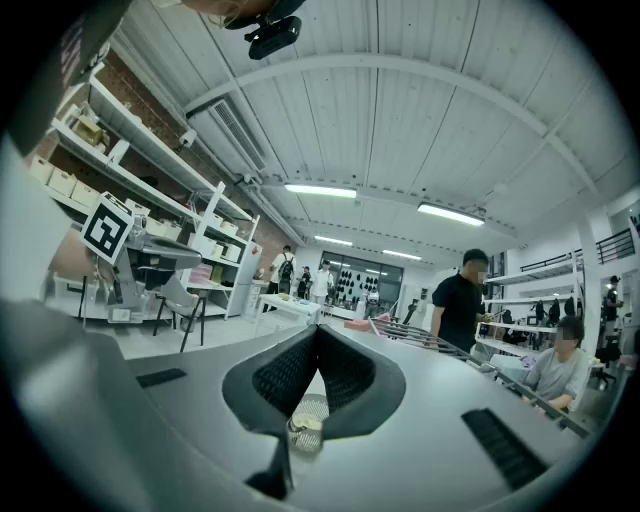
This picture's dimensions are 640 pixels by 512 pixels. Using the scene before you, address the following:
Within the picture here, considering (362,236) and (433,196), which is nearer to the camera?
(433,196)

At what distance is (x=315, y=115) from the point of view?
4.792 ft

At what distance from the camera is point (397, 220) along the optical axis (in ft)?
10.133

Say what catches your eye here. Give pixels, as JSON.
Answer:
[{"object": "basket", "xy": [306, 423]}]

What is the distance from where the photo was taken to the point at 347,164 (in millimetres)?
2119

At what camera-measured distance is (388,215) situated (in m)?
3.032

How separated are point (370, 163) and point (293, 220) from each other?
313.7 cm

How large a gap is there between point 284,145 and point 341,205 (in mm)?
1706

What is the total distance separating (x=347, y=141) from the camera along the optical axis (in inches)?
67.86

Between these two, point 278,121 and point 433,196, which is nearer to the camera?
point 278,121

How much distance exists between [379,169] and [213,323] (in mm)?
3515

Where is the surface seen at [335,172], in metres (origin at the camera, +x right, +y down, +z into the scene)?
(0.249, -1.340, 2.369)

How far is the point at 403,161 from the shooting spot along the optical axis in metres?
1.718

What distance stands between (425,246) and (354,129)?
3592 millimetres

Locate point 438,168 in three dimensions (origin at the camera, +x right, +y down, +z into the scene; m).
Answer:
(1.584, -1.122, 1.569)

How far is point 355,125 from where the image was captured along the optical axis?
1468 millimetres

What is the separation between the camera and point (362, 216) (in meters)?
3.431
